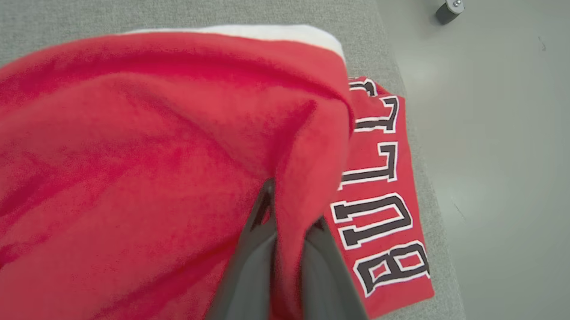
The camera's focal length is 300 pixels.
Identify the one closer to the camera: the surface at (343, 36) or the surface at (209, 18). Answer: The surface at (209, 18).
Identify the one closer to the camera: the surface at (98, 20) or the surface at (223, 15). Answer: The surface at (98, 20).
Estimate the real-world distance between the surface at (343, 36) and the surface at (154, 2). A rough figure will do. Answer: 14 centimetres.
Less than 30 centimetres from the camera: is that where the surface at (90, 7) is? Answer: Yes.
